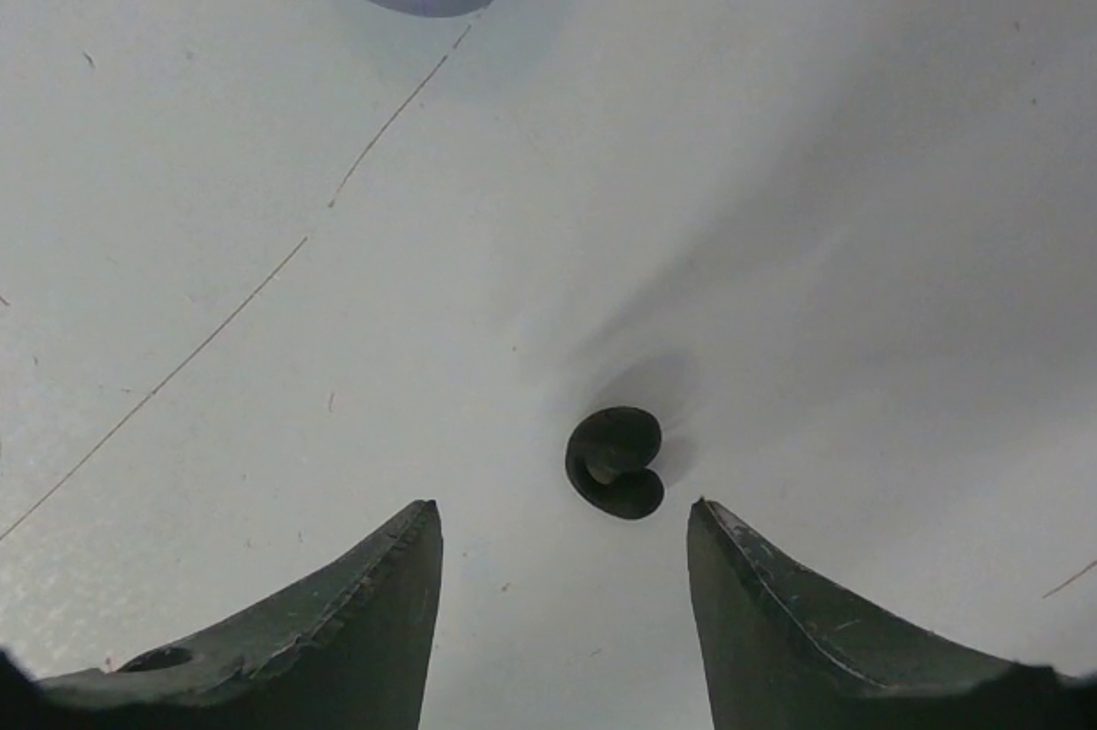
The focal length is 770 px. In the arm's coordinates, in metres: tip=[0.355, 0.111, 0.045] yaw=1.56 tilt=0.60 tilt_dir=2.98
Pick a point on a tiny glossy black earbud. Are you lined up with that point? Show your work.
Tiny glossy black earbud: pixel (614, 438)
Where the gripper would land if lowered vertically: (549, 461)
Gap right in the image ≈ 0.014 m
Gap up in the image ≈ 0.008 m
Image right, in the arm's axes = (cos(yaw), sin(yaw)) = (cos(1.56), sin(1.56)) = (0.011, 1.000)
Image up, in the arm's axes = (-sin(yaw), cos(yaw)) = (-1.000, 0.011)
Move = gap right · image right + gap up · image up = 0.014 · (0.011, 1.000) + 0.008 · (-1.000, 0.011) = (-0.008, 0.014) m
New position = tip + move = (0.355, 0.111) + (-0.008, 0.014) = (0.347, 0.125) m
Length of the move = √((-0.008)² + 0.014²) = 0.016 m
Lined up (within 0.02 m)? 0.016 < 0.02, so yes
